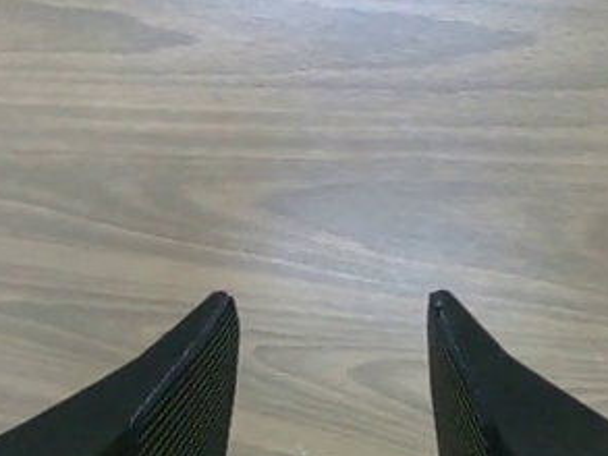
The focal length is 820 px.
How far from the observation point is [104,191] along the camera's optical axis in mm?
364

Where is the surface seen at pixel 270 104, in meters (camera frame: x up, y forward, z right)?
(0.048, 0.320, -0.013)

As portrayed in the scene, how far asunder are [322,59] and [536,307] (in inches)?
4.80

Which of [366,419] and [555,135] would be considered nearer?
[555,135]

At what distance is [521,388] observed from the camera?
3.80 inches

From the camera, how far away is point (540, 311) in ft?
0.96

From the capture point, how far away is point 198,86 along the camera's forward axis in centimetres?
33.2

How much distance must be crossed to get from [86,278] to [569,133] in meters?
0.22

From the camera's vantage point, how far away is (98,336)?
38.5cm

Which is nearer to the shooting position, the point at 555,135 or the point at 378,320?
the point at 555,135

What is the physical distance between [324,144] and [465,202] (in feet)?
0.19

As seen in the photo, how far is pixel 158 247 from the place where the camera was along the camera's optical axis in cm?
35.8

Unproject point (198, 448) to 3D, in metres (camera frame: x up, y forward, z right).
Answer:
(-0.031, 0.116, -0.015)

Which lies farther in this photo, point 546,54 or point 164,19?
point 164,19

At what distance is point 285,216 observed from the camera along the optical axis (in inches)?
12.94

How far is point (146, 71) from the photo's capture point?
0.34m

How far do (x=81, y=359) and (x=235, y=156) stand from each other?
5.24 inches
